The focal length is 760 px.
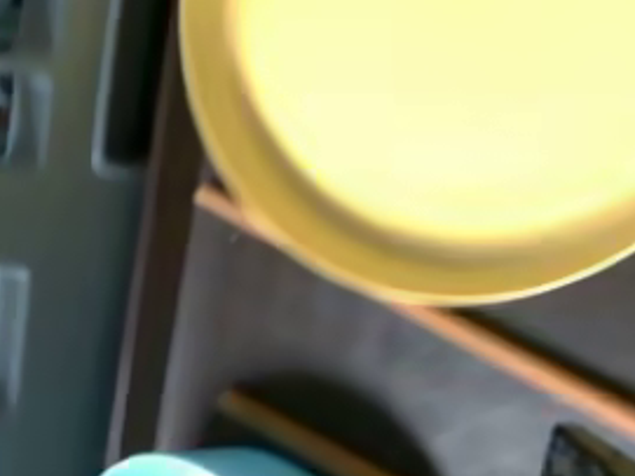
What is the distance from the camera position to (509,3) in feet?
0.724

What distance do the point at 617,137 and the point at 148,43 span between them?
0.169 m

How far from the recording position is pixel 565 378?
0.723ft

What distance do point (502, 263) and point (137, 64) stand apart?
15.4cm

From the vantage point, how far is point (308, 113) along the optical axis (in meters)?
0.259

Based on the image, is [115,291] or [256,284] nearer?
[256,284]

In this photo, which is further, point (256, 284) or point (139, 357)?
point (139, 357)

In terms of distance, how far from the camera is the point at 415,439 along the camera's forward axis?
0.249 metres

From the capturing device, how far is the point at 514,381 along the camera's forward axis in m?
0.230

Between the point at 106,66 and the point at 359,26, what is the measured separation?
95mm

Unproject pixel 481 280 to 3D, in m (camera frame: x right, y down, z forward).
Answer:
(0.046, 0.012, 0.223)

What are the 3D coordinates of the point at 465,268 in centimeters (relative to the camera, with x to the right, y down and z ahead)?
(4.2, 0.9, 22.9)

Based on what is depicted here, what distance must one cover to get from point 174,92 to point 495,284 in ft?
0.466

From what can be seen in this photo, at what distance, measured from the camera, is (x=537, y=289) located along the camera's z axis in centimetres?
20.5

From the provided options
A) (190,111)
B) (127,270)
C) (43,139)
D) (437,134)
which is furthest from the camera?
(127,270)

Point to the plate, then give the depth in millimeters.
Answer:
(523, 5), 219 millimeters

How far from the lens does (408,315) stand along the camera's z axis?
0.246 m

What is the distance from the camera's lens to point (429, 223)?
0.239m
